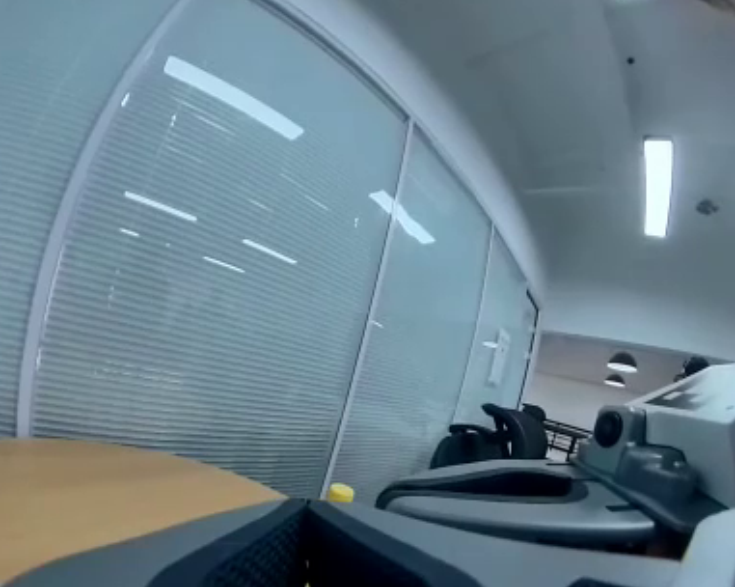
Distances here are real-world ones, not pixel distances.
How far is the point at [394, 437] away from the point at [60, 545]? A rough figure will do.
Approx. 146 cm

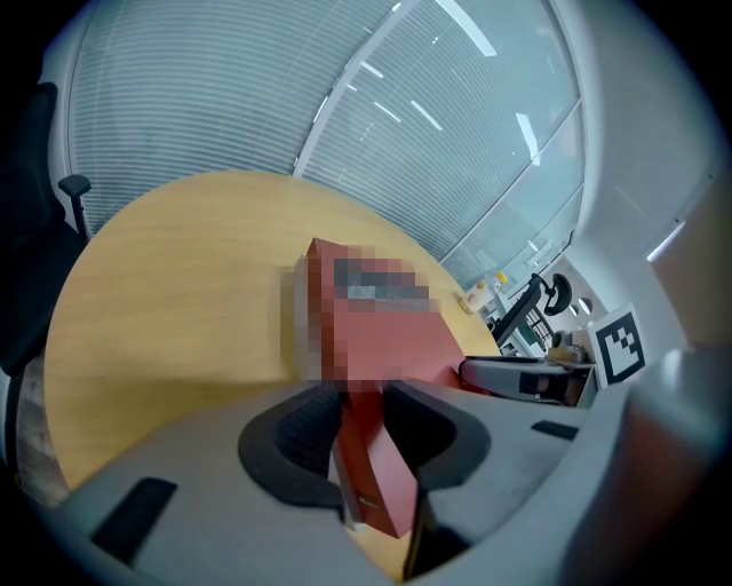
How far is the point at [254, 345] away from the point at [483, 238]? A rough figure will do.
Approx. 155 cm

